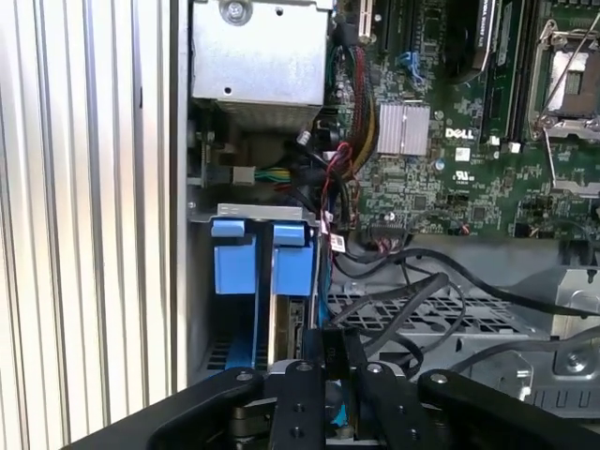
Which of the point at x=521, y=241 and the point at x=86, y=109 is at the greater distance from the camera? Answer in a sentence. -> In this photo, of the point at x=521, y=241 and the point at x=86, y=109, the more distant one is the point at x=521, y=241.
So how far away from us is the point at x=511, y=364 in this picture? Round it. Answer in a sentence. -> Judging by eye, the point at x=511, y=364 is 23 centimetres from the camera.
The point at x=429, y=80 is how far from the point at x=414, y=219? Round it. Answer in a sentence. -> The point at x=414, y=219 and the point at x=429, y=80 are 12 centimetres apart.
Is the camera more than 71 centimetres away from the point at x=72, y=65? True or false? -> False
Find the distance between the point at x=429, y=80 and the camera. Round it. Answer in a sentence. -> Judging by eye, the point at x=429, y=80 is 33 centimetres from the camera.
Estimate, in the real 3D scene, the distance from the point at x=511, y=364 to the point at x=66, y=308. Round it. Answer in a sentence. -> The distance from the point at x=511, y=364 to the point at x=66, y=308 is 37 centimetres.
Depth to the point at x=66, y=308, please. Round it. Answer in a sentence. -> The photo places the point at x=66, y=308 at a depth of 34 centimetres.
